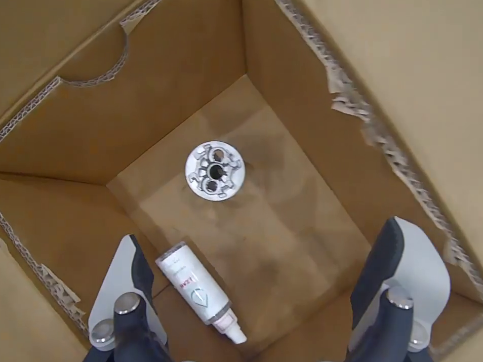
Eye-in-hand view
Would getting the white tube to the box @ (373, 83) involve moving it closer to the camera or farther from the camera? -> closer
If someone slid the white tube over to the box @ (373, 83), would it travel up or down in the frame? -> up
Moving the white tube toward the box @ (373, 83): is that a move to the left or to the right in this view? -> right
